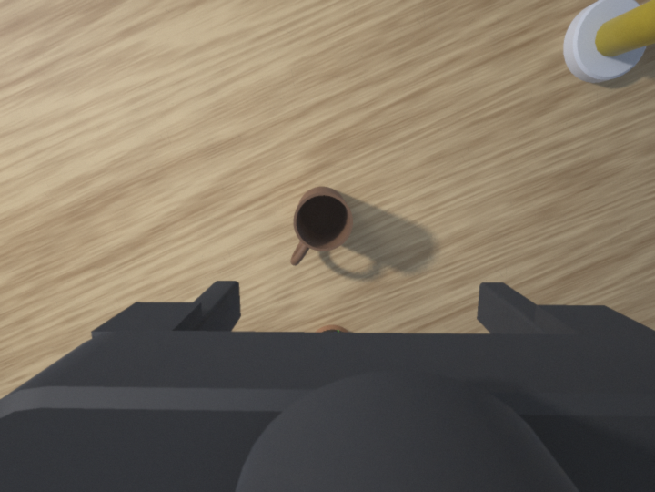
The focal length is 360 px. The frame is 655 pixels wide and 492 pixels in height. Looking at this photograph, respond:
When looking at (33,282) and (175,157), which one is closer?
(175,157)

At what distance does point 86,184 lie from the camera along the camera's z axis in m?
0.47

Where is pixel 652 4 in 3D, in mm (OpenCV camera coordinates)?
(312, -232, 349)

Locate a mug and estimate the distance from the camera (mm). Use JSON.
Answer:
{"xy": [320, 221], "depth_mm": 482}

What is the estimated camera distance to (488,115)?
46.0cm

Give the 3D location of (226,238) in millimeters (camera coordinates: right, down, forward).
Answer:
(-136, -10, 488)

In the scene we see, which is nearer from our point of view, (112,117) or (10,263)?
(112,117)

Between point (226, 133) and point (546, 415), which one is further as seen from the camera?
point (226, 133)

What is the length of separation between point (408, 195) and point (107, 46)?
40.7cm

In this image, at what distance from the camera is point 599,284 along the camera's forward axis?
0.52 meters

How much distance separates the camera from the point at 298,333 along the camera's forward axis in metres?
0.08

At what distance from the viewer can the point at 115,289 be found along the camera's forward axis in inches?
19.70

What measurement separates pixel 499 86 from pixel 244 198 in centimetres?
35.2

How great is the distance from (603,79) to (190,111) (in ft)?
1.65

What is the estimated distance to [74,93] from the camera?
1.449ft

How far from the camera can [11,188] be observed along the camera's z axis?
1.527 feet

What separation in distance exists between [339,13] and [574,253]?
0.44 meters

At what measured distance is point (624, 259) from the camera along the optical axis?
509 mm
